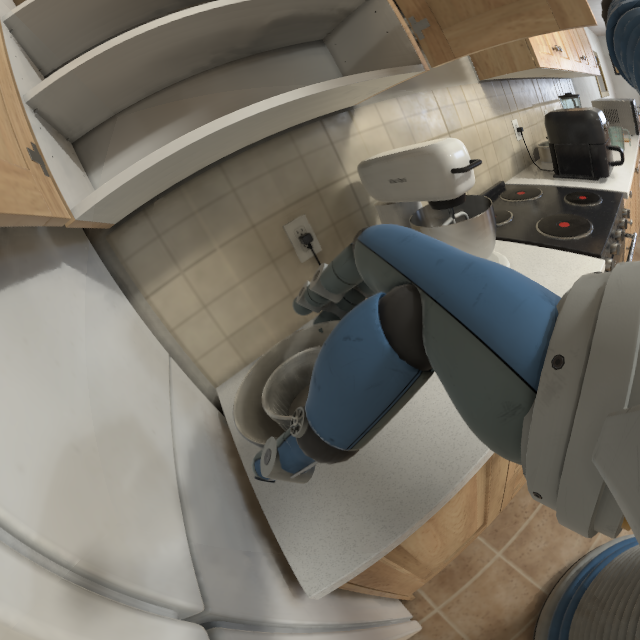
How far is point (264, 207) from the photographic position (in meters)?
0.718

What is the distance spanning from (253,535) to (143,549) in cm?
26.1

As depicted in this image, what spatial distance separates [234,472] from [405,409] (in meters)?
0.359

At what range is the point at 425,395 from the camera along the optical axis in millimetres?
482

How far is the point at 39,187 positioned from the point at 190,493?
419 mm

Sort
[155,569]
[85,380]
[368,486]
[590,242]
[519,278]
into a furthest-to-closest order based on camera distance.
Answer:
[590,242]
[368,486]
[85,380]
[155,569]
[519,278]

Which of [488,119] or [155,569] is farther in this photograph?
[488,119]

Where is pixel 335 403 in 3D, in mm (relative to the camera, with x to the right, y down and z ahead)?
(7, 37, 128)

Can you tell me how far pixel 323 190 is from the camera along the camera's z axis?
775 mm

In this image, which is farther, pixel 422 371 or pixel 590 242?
pixel 590 242

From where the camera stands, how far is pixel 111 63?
0.902 feet

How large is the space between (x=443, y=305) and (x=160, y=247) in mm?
699

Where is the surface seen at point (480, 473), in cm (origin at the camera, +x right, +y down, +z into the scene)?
(32.0, 30.6, 48.3)

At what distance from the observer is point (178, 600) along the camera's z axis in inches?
5.81

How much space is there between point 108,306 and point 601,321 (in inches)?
24.09

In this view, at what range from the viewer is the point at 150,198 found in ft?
1.857

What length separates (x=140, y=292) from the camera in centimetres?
63.7

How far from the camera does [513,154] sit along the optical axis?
113.4 centimetres

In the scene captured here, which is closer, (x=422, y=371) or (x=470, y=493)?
(x=422, y=371)

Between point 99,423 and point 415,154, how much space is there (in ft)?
2.181

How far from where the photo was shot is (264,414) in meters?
0.293

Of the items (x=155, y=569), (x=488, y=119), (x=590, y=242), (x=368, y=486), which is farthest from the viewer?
(x=488, y=119)

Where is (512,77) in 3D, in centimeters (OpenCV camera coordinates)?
(101.1, -127.4, 96.8)
